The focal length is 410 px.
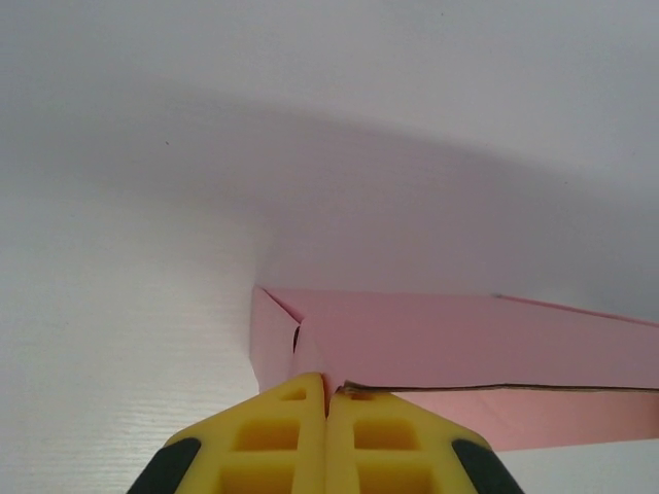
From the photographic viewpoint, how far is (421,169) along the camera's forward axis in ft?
0.764

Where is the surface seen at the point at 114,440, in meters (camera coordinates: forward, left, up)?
(0.186, 0.098, -0.090)

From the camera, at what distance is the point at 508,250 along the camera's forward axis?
0.254 meters

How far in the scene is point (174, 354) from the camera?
0.643ft

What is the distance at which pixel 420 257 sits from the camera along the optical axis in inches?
9.26

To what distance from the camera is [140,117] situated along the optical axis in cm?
18.8

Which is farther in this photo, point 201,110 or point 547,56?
point 547,56

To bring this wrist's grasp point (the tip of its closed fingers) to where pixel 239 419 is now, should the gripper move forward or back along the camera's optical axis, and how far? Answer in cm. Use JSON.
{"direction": "back", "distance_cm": 2.3}

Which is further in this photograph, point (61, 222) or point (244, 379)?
point (244, 379)

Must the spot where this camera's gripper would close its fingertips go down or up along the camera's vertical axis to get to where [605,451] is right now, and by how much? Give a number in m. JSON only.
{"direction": "down", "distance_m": 0.106}

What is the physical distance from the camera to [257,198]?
0.206 m

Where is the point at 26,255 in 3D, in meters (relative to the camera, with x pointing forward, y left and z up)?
(0.176, 0.132, -0.004)

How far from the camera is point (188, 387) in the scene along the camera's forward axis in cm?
19.8

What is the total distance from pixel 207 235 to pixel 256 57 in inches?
3.66

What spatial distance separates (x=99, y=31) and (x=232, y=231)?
108 mm

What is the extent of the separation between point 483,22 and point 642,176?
0.163m

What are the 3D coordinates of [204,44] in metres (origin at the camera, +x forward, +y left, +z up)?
(0.195, 0.059, 0.098)

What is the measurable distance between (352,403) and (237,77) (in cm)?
17.6

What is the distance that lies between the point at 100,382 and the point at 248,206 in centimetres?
10.8

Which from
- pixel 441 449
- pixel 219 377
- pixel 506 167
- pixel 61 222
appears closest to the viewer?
pixel 441 449

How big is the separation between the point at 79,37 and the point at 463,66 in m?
0.202

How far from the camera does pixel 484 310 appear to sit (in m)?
0.212

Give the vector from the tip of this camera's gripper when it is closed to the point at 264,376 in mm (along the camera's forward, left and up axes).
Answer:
(88, 30, -23)

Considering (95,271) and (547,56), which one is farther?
(547,56)

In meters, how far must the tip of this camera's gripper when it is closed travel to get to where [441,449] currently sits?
0.036

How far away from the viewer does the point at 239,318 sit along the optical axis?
0.672 feet

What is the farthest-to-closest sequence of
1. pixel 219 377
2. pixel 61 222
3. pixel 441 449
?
1. pixel 219 377
2. pixel 61 222
3. pixel 441 449
